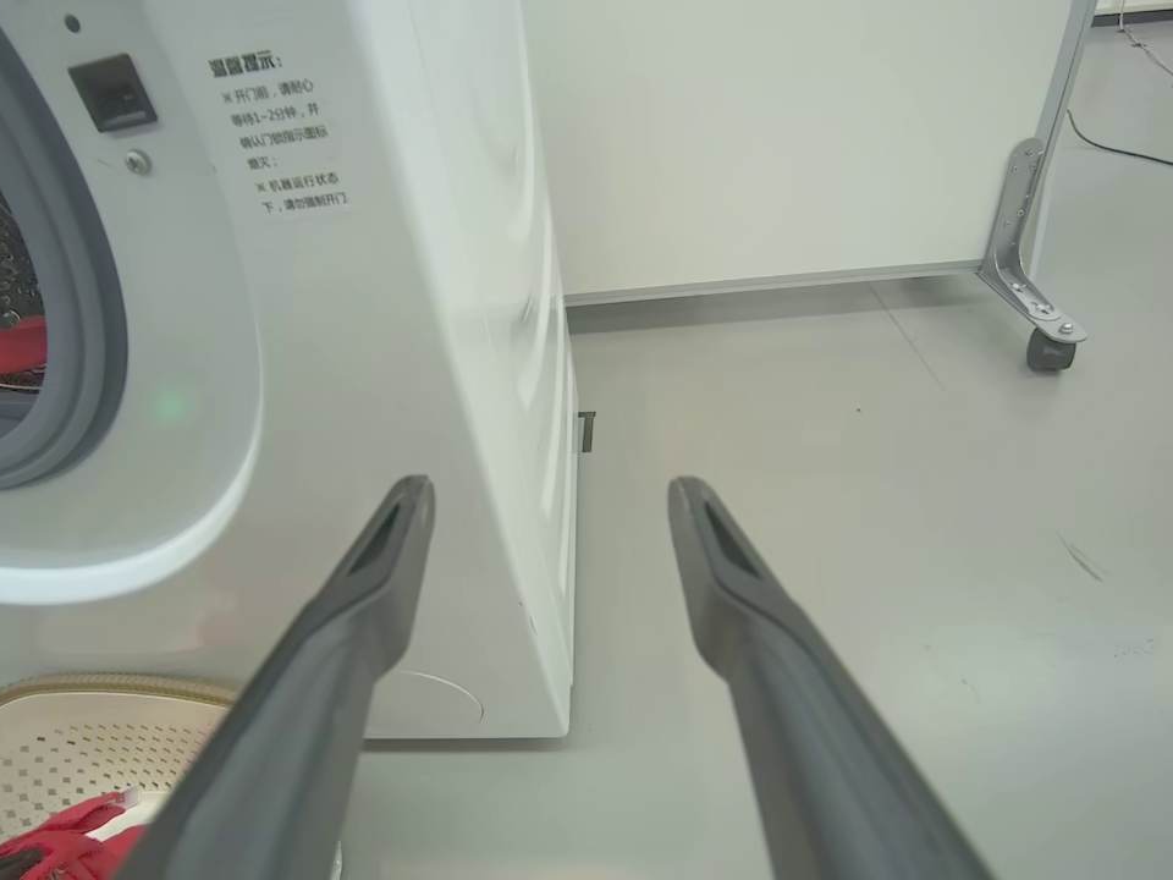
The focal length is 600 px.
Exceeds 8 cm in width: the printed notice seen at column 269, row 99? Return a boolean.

False

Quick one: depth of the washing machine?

22.6 cm.

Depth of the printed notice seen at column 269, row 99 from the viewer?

17.1 cm.

